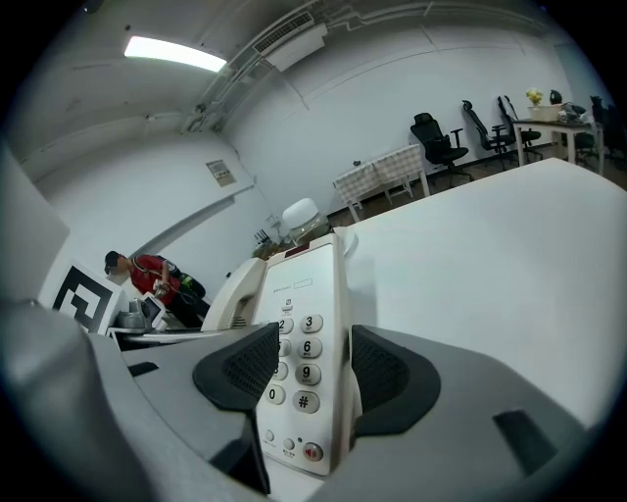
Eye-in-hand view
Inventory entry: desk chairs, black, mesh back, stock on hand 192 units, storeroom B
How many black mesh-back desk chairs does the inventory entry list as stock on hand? 192 units
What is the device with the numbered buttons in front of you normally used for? Making and receiving calls
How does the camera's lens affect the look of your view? The wide fisheye lens bends straight lines and leaves the corners of the image dark.
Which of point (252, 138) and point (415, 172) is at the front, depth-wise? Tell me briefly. Closer: point (415, 172)
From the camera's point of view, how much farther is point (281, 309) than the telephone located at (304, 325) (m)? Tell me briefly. Around 0.02m, I think.
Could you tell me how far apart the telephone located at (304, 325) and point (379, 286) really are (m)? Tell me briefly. Estimated: 0.10m.
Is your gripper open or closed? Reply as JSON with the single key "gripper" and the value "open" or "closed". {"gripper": "open"}
